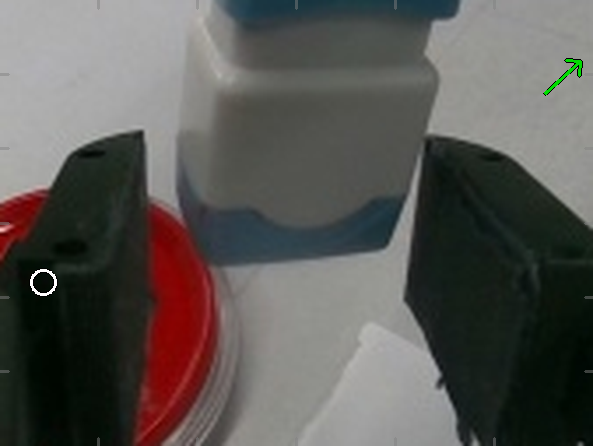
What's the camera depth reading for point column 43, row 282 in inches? 3.0 inches.
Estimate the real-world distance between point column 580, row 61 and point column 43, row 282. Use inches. Just about 7.0 inches.
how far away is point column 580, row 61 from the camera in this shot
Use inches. Point column 580, row 61 sits about 8.4 inches away.
